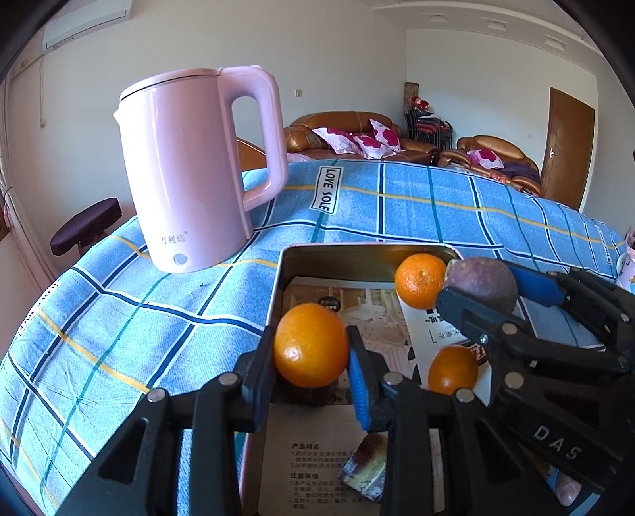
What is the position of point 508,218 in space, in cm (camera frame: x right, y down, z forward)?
(29.9, -8.0, 27.0)

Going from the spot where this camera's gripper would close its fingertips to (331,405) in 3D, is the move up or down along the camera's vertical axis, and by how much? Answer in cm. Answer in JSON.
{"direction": "down", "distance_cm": 4.7}

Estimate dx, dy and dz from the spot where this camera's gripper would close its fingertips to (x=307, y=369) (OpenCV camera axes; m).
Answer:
(-0.001, 0.005, -0.038)

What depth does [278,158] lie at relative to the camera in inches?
9.52

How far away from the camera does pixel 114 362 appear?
5.81 inches

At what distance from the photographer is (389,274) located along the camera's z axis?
0.209m

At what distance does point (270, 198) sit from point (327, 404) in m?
0.221

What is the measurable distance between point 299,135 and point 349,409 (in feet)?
7.734

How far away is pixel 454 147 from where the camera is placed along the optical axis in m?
3.130

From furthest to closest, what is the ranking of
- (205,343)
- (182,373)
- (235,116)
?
(235,116)
(205,343)
(182,373)

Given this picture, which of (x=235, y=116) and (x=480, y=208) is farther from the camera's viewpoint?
(x=235, y=116)

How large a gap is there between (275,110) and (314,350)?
0.758ft

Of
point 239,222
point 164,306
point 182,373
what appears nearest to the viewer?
point 182,373

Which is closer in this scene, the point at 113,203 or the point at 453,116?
the point at 113,203

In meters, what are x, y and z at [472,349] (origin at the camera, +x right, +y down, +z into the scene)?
(0.120, 0.058, 0.144)

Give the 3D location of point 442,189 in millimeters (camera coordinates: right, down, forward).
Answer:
(198, -123, 310)

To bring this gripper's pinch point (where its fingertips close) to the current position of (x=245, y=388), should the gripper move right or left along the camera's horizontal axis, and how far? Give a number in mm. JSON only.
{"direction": "left", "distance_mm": 22}

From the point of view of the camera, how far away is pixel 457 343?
0.507ft

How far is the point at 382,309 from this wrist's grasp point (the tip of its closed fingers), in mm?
86

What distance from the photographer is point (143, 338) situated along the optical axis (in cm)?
16.8

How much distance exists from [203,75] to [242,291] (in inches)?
8.43

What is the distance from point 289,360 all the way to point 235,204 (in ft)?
0.692

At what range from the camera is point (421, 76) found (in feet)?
9.363

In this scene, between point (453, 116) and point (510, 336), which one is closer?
point (510, 336)

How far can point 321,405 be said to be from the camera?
0.424 ft

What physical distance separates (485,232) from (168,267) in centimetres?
40.4

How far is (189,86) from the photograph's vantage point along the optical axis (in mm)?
153
